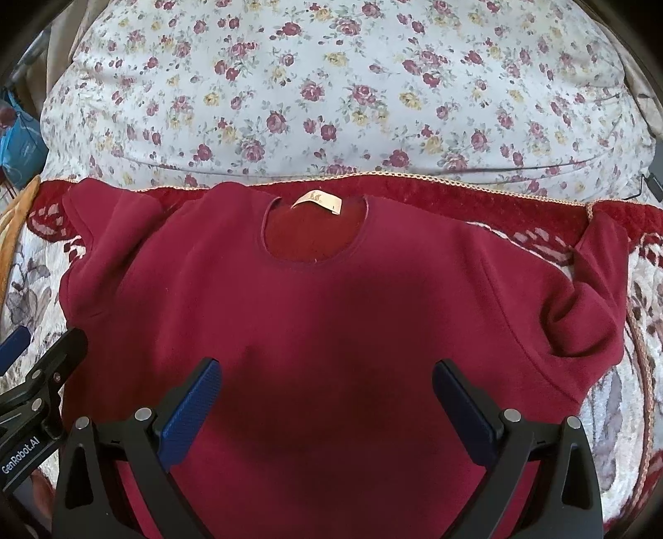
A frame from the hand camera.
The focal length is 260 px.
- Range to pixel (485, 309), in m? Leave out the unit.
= 0.157
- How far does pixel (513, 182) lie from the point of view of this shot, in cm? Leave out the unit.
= 28.3
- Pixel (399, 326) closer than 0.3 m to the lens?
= yes
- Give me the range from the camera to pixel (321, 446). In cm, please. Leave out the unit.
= 10.8
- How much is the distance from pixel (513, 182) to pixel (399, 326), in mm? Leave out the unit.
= 303
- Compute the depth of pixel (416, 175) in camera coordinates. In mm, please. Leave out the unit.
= 301
